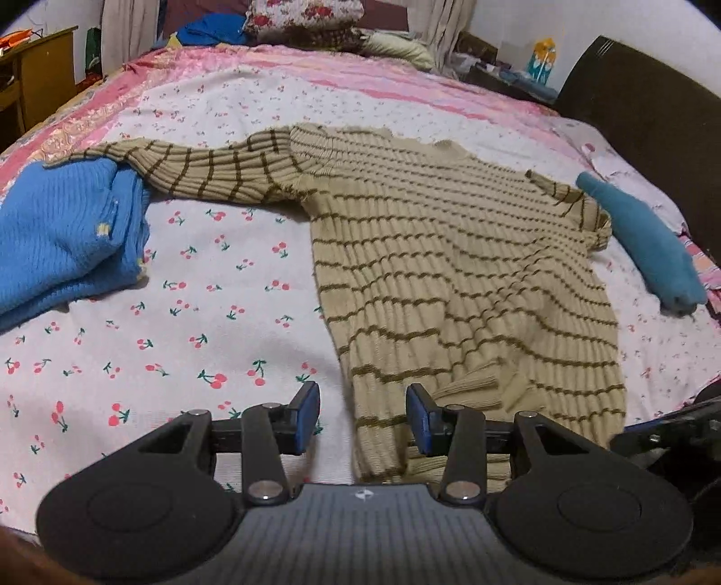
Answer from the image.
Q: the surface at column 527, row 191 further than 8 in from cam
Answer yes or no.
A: yes
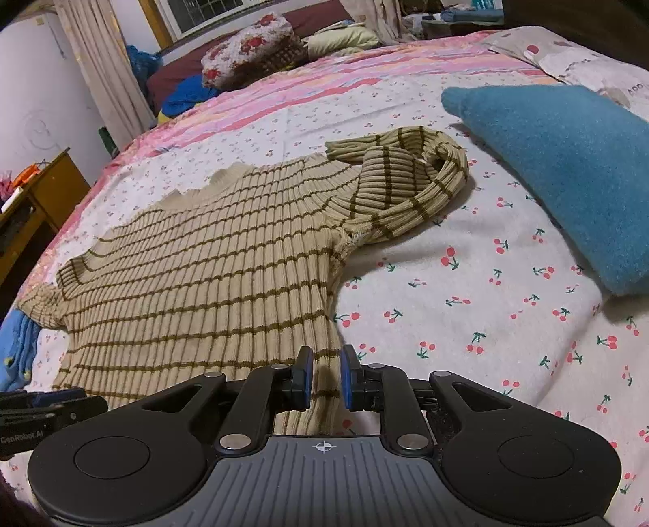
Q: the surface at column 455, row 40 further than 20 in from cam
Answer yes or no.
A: yes
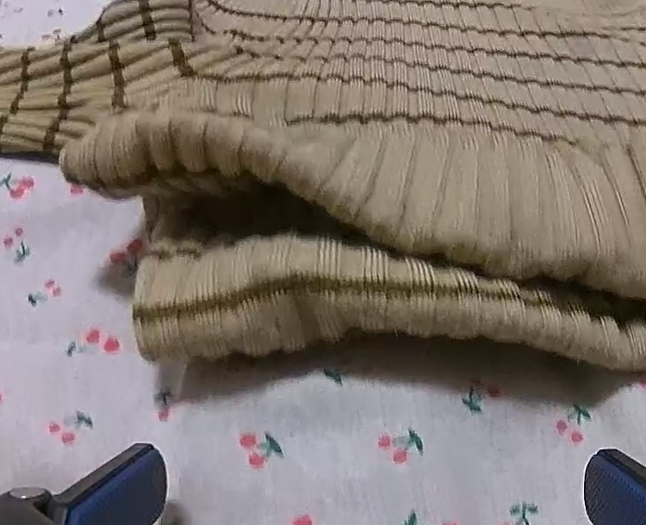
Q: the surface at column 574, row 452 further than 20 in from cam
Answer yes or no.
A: no
